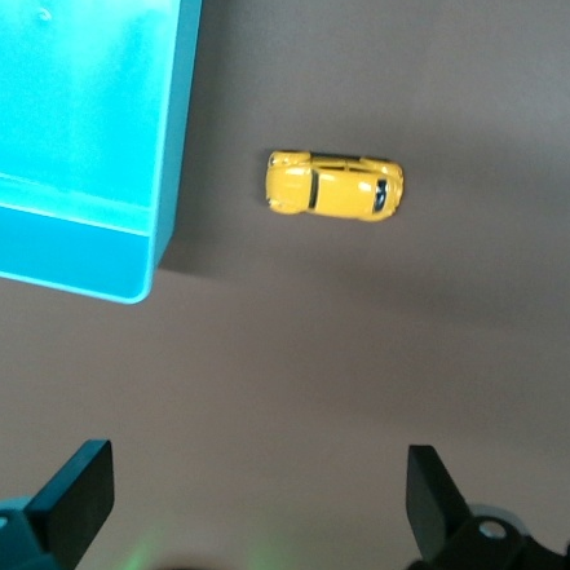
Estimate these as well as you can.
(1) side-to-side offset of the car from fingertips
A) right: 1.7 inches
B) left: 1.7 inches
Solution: A
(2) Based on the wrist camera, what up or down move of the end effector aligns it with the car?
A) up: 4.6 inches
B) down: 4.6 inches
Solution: A
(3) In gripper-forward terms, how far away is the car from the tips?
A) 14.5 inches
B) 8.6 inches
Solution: B
